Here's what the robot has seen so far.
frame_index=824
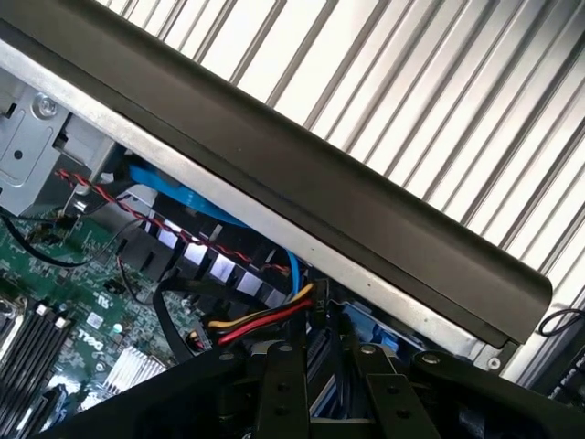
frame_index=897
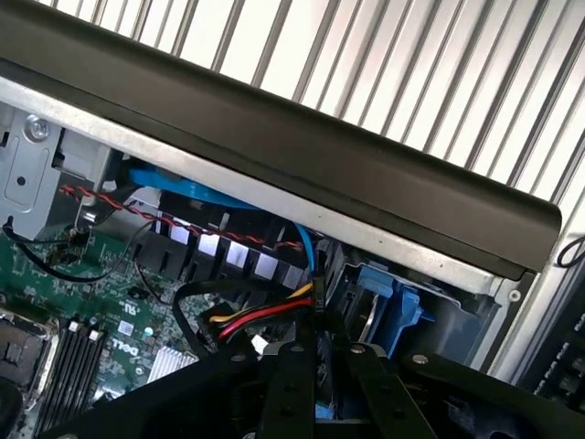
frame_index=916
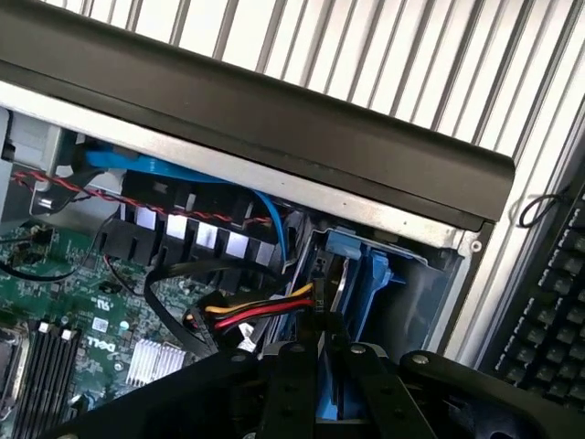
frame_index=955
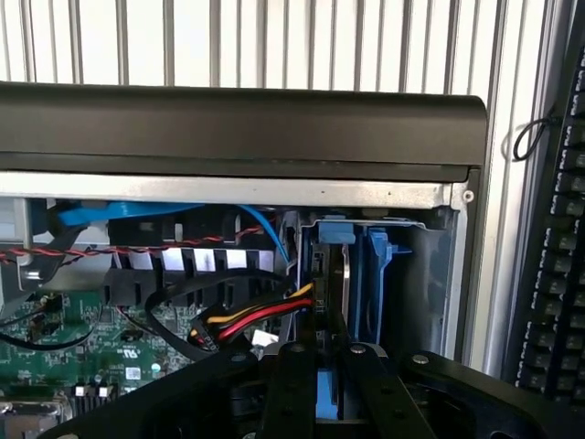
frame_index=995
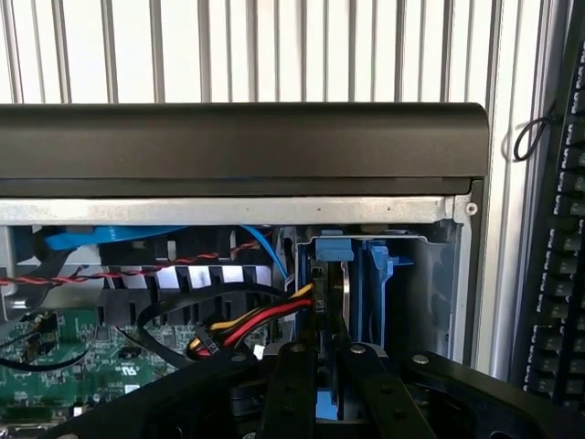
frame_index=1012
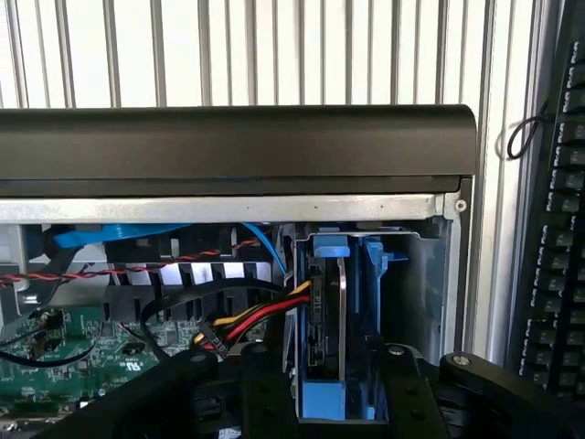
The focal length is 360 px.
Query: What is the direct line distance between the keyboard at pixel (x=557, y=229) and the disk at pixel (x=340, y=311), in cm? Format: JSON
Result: {"answer_cm": 23.6}
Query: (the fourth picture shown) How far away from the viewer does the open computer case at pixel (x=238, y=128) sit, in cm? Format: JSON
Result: {"answer_cm": 14.7}
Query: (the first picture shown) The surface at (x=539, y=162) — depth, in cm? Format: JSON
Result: {"answer_cm": 31.4}
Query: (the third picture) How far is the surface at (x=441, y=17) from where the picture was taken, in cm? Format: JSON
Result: {"answer_cm": 31.2}
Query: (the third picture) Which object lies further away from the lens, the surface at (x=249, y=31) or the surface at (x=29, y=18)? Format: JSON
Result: {"answer": "surface at (x=249, y=31)"}
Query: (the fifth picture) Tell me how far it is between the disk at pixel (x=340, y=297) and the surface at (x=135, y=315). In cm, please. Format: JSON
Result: {"answer_cm": 14.1}
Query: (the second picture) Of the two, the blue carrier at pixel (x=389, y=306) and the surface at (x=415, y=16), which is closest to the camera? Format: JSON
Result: {"answer": "blue carrier at pixel (x=389, y=306)"}
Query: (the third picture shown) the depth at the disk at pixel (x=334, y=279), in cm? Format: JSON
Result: {"answer_cm": 18.2}
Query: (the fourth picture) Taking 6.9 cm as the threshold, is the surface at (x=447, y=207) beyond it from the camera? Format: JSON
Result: {"answer": true}
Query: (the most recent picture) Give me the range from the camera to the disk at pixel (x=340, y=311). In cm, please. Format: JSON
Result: {"answer_cm": 18.0}
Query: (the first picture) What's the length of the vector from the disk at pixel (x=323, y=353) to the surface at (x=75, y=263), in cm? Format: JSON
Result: {"answer_cm": 26.2}
